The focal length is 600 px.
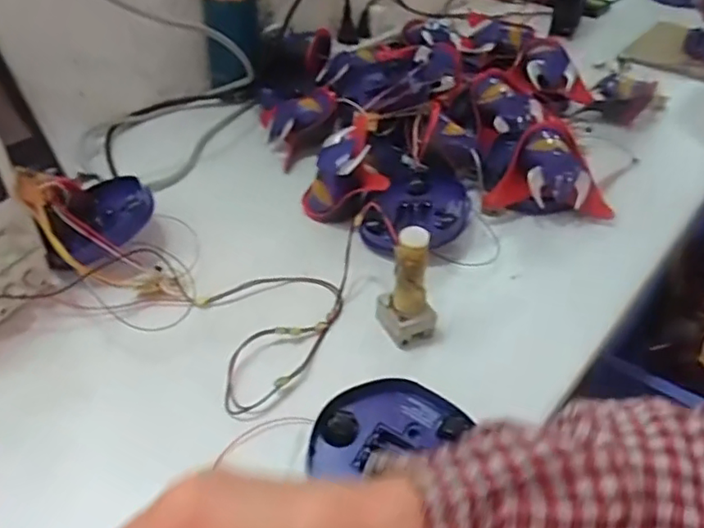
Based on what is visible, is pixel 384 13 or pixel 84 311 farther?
pixel 384 13

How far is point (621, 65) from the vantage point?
0.908m

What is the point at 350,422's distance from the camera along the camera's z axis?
15.43 inches

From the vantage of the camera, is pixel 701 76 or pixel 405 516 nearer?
pixel 405 516

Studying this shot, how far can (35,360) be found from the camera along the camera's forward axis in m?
0.453

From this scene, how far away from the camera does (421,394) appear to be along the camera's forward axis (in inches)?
15.94

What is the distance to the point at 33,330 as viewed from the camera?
480mm

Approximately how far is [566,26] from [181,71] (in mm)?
698

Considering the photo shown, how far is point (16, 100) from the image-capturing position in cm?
60.6

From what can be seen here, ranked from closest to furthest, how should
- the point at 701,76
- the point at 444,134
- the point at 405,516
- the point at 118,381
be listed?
the point at 405,516 → the point at 118,381 → the point at 444,134 → the point at 701,76

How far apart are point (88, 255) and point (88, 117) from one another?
0.267m

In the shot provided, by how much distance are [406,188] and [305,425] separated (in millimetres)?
285

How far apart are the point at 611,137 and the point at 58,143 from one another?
0.634 meters

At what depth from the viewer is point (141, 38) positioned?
693mm

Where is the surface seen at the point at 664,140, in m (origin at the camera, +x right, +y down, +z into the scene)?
(0.390, -0.154, 0.751)

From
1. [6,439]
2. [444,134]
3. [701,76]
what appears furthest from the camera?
[701,76]

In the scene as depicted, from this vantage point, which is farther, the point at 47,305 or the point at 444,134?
the point at 444,134

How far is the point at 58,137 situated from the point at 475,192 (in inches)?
17.61

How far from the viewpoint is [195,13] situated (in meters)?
0.727

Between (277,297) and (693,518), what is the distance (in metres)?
0.343

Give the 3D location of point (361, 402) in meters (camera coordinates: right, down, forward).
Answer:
(0.006, 0.093, 0.404)

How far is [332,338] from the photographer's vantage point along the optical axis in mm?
486

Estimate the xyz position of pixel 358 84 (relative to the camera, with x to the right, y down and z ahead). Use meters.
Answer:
(0.008, -0.221, 0.741)
